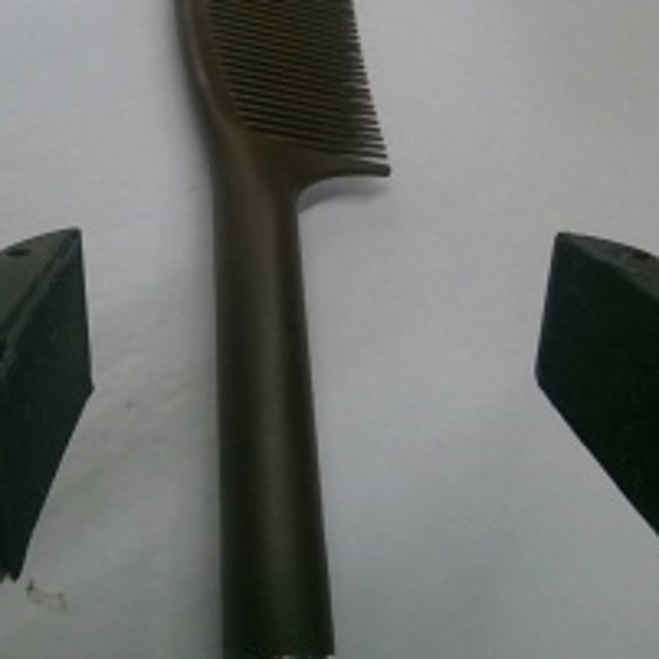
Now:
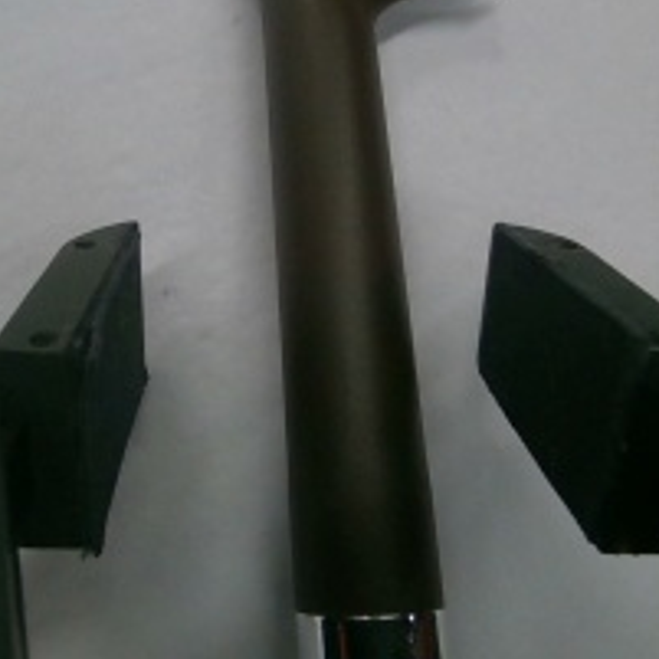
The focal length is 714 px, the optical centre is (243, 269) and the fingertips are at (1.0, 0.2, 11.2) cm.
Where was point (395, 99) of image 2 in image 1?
[310, 257]
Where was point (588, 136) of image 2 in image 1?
[457, 291]
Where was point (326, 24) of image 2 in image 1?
[259, 203]
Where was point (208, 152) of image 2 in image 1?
[165, 293]
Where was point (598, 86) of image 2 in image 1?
[466, 253]
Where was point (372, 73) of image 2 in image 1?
[293, 236]
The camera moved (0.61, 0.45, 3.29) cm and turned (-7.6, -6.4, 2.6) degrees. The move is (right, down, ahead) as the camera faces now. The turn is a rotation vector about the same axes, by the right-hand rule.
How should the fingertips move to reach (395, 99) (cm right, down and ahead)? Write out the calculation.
Match in image 1: (310, 257)
Lens distortion: small
With the camera's turn undone = (310, 257) rotated by (7.6, 6.4, -2.6) degrees = (390, 155)
Disparity in y = 155 - 99 = 56 px
Pixels from centre = 155 - 269 = -114 px
Depth = (focal length · move down - pixels from centre · move ahead) / disparity = (714 · 0.45 - (-114) · 3.29) / 56 = (321.3 - (-375.06)) / 56 = 696.36 / 56 = 12.4 cm
Right of the camera = (x - centre x) · depth / focal length = (395 - 243) · 12.4 / 714 = 2.6 cm
Down from the camera = (y - centre y) · depth / focal length = (99 - 269) · 12.4 / 714 = -3.0 cm
Offset = (right, down, depth) - fingertips = (2.6, -3.0, 12.4) - (1.0, 0.2, 11.2) = (1.6, -3.2, 1.2) cm
Is that point where the fingertips would close? no
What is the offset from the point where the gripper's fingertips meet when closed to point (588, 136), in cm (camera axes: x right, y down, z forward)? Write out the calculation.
Match in image 1: (457, 291)
Lens distortion: small
With the camera's turn undone = (457, 291) rotated by (7.6, 6.4, -2.6) degrees = (548, 183)
Disparity in y = 183 - 136 = 47 px
Pixels from centre = 183 - 269 = -86 px
Depth = (focal length · move down - pixels from centre · move ahead) / disparity = (714 · 0.45 - (-86) · 3.29) / 47 = (321.3 - (-282.94)) / 47 = 604.24 / 47 = 12.9 cm
Right of the camera = (x - centre x) · depth / focal length = (588 - 243) · 12.9 / 714 = 6.2 cm
Down from the camera = (y - centre y) · depth / focal length = (136 - 269) · 12.9 / 714 = -2.4 cm
Offset = (right, down, depth) - fingertips = (6.2, -2.4, 12.9) - (1.0, 0.2, 11.2) = (5.2, -2.6, 1.7) cm
Is that point where the fingertips would close? no
